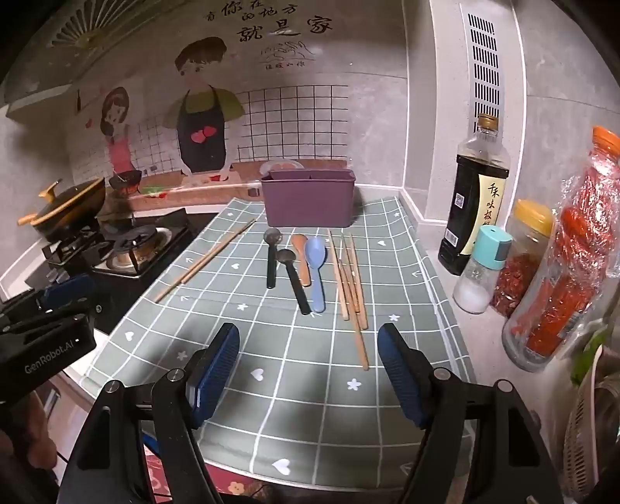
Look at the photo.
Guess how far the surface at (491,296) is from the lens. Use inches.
Close to 10in.

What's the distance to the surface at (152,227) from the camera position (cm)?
Depth: 47cm.

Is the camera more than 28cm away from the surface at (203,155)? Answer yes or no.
Yes

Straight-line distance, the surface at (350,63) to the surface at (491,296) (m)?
They're about 0.55m apart.

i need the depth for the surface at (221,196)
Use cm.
64cm from the camera.

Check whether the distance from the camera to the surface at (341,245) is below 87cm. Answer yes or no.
Yes

